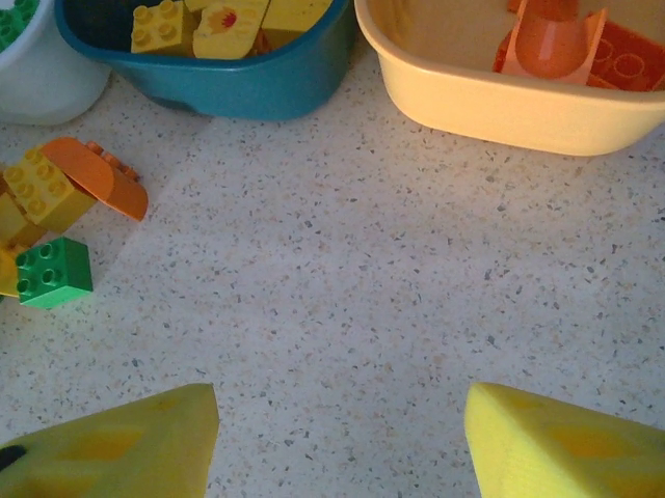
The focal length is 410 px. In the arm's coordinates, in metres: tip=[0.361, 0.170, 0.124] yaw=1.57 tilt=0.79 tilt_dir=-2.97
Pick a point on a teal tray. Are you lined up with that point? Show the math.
Teal tray: pixel (230, 87)
Spot straight below the gripper: (379, 393)
Gap right in the image ≈ -0.064 m
Gap up in the image ≈ 0.145 m
Image right, in the arm's axes = (cos(yaw), sin(yaw)) = (cos(1.57), sin(1.57)) = (0.001, 1.000)
Image up, in the arm's axes = (-sin(yaw), cos(yaw)) = (-1.000, 0.001)
Move = gap right × image right + gap up × image up = -0.064 × (0.001, 1.000) + 0.145 × (-1.000, 0.001) = (-0.145, -0.064) m
Goal = tip + move = (0.361, 0.170) + (-0.145, -0.064) = (0.216, 0.106) m
Distance to move = √((-0.145)² + (-0.064)²) = 0.158 m
Lined up (within 0.02 m)? 0.158 ≥ 0.02, so no
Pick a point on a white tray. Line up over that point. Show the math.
White tray: pixel (36, 87)
Spot straight below the gripper: (379, 393)
Gap right in the image ≈ -0.191 m
Gap up in the image ≈ 0.172 m
Image right, in the arm's axes = (cos(yaw), sin(yaw)) = (cos(1.57), sin(1.57)) = (0.001, 1.000)
Image up, in the arm's axes = (-sin(yaw), cos(yaw)) = (-1.000, 0.001)
Move = gap right × image right + gap up × image up = -0.191 × (0.001, 1.000) + 0.172 × (-1.000, 0.001) = (-0.172, -0.191) m
Goal = tip + move = (0.361, 0.170) + (-0.172, -0.191) = (0.189, -0.021) m
Distance to move = √((-0.172)² + (-0.191)²) = 0.257 m
Lined up already (within 0.02 m)? 0.257 ≥ 0.02, so no
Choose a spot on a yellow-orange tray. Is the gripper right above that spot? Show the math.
Yellow-orange tray: pixel (499, 104)
Spot straight below the gripper: (379, 393)
Gap right in the image ≈ 0.060 m
Gap up in the image ≈ 0.119 m
Image right, in the arm's axes = (cos(yaw), sin(yaw)) = (cos(1.57), sin(1.57)) = (0.001, 1.000)
Image up, in the arm's axes = (-sin(yaw), cos(yaw)) = (-1.000, 0.001)
Move = gap right × image right + gap up × image up = 0.060 × (0.001, 1.000) + 0.119 × (-1.000, 0.001) = (-0.119, 0.060) m
Goal = tip + move = (0.361, 0.170) + (-0.119, 0.060) = (0.242, 0.230) m
Distance to move = √((-0.119)² + 0.060²) = 0.133 m
Lined up (within 0.02 m)? 0.133 ≥ 0.02, so no
